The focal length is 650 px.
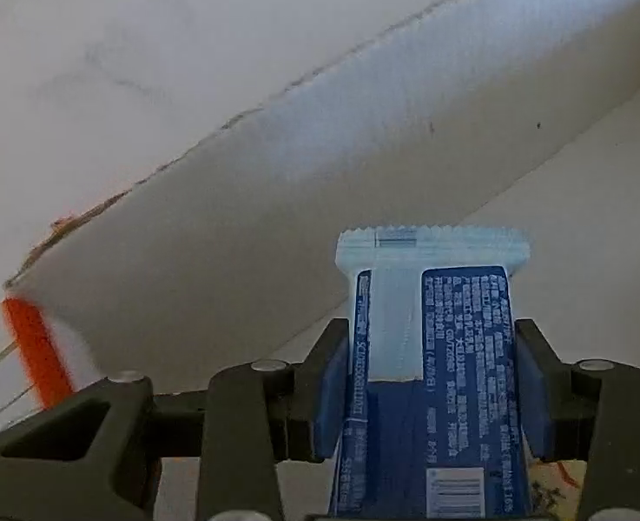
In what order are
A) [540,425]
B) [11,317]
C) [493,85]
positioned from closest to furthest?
[540,425] → [11,317] → [493,85]

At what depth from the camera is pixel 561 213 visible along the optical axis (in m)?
0.250

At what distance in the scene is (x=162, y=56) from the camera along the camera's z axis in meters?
0.344

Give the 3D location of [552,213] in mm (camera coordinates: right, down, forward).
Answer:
(94, -18, 251)

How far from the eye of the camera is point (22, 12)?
1.302 ft

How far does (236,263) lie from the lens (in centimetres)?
19.5

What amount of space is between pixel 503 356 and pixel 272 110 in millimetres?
82

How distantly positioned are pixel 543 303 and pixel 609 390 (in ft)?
0.479

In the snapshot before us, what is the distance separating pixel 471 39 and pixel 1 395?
9.52 inches

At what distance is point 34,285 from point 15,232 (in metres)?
0.173

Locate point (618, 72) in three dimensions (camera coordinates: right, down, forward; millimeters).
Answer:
(126, -78, 246)

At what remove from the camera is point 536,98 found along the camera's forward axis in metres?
0.224

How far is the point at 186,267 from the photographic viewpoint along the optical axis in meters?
0.182

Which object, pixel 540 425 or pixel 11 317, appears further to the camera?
pixel 11 317

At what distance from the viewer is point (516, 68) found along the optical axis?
0.671 ft

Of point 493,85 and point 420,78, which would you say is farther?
point 493,85

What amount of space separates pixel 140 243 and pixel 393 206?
93 mm

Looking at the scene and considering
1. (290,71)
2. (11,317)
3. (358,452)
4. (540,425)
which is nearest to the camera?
(540,425)

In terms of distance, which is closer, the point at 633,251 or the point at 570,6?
the point at 570,6

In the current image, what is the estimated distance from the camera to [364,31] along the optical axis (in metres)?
0.325

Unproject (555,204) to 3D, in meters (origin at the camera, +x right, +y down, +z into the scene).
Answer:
(0.096, -0.022, 0.252)

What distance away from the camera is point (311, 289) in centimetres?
22.9

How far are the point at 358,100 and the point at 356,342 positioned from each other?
0.069 meters
